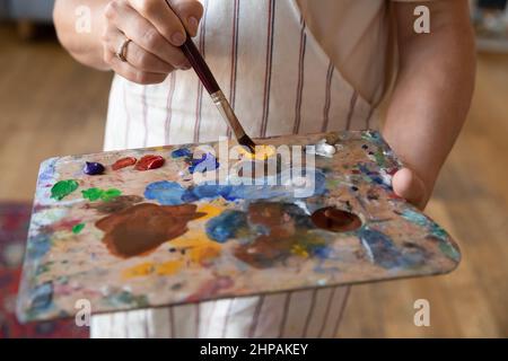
### Work out how long the wooden palette is. (in centimetres)
roughly 33.6 cm

### What is the distance between the paintbrush seen at (x=216, y=93) and the wooden palette seen at (x=220, y=229), measured point to point? (in centimetres)
roughly 15.2 cm

### To grasp the paintbrush, what opening width is needed? (in centimetres)
roughly 1.2 cm

### From the camera, how far is the paintbrush? (in centimetres)
roughly 87.0 cm

### If I'm looking through this camera, how far away is the brush handle? (in centimetres)
roughly 85.7 cm

